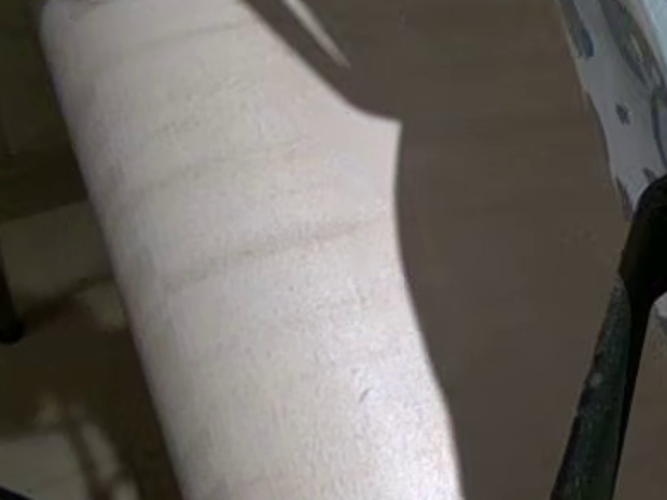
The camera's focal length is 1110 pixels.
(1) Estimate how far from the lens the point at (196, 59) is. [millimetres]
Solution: Depth: 249 millimetres.
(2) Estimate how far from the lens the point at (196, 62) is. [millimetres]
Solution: Depth: 248 millimetres.
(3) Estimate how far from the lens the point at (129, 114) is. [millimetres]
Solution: Depth: 250 millimetres.
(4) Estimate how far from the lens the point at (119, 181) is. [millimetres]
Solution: Depth: 249 millimetres.
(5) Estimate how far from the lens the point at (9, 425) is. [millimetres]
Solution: Depth: 1039 millimetres.
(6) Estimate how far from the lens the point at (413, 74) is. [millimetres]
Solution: Depth: 245 millimetres.
